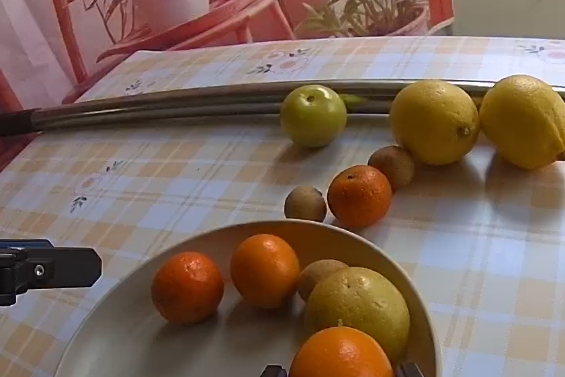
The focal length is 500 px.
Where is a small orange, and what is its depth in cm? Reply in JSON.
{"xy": [187, 284], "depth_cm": 25.0}
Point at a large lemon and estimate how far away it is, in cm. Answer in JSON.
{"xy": [526, 120], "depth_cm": 27.4}
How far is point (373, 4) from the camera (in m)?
1.028
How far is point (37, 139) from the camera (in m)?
0.533
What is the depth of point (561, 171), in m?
0.299
